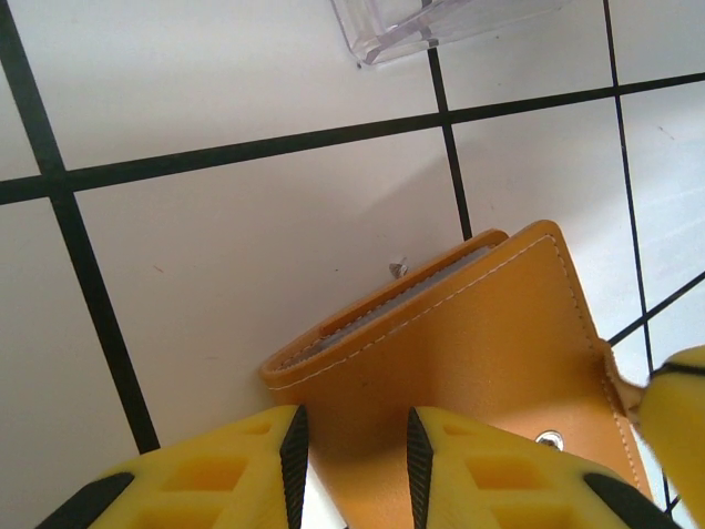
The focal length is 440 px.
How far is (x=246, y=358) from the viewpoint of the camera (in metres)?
0.10

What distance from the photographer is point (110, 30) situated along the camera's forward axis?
0.274 feet

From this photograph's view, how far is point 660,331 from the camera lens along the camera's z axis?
205 millimetres

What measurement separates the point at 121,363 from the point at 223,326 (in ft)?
0.07

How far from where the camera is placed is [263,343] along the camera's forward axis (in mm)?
101

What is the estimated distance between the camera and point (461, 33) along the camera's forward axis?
13.2cm

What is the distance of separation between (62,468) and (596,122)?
0.657 feet

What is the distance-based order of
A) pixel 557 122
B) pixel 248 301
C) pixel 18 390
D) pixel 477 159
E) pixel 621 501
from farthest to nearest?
pixel 557 122 > pixel 477 159 > pixel 248 301 > pixel 18 390 > pixel 621 501

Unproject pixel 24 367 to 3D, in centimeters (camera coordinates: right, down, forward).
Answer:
(-5.9, 1.8, 7.8)

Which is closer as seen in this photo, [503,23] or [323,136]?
[323,136]

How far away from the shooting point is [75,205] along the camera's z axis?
0.08 meters

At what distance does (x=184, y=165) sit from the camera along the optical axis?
0.09 m

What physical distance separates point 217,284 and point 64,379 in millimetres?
33

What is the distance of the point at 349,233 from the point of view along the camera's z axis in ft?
0.37

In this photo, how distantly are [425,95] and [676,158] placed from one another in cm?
16.0

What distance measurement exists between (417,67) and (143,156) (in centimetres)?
7.8

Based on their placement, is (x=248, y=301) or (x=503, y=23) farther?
(x=503, y=23)

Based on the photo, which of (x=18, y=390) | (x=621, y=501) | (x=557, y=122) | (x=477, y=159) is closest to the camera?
(x=621, y=501)

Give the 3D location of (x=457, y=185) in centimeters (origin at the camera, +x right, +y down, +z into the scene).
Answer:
(3.2, -2.4, 13.3)

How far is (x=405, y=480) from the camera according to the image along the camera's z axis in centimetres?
10.0

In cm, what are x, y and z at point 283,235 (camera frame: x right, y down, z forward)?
(-1.6, -0.7, 10.3)

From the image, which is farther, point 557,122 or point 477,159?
point 557,122

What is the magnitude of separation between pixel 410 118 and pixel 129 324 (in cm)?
8.8
